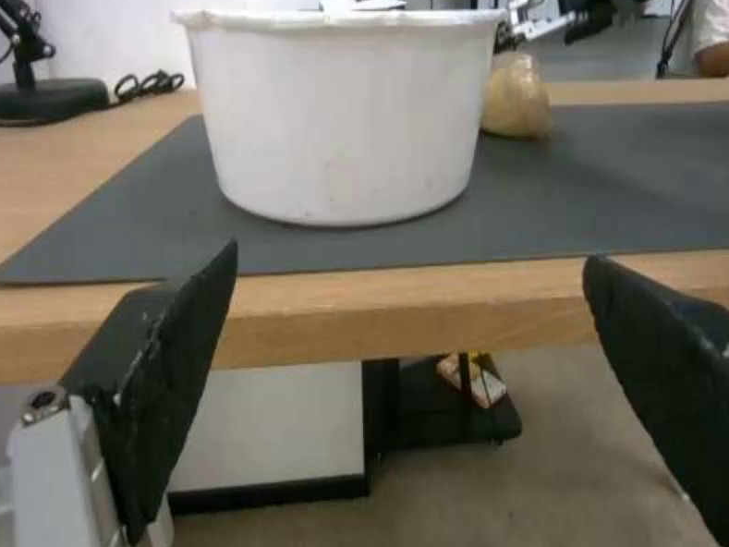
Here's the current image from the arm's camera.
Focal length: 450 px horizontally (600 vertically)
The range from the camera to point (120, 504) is 3.3 inches.
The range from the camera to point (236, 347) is 9.0 inches.
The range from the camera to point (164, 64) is 31.8 inches.
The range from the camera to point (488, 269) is 9.8 inches.
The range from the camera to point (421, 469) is 48.3 inches.
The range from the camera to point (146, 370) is 3.4 inches.
